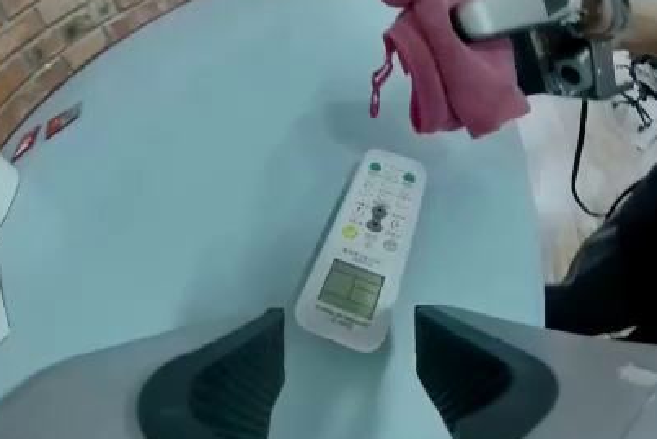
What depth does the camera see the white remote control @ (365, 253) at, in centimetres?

Around 13.8 cm

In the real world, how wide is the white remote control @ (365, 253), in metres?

Around 0.048 m

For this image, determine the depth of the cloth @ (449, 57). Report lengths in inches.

Around 4.6 in

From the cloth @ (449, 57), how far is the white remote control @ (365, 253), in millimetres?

Around 118 mm

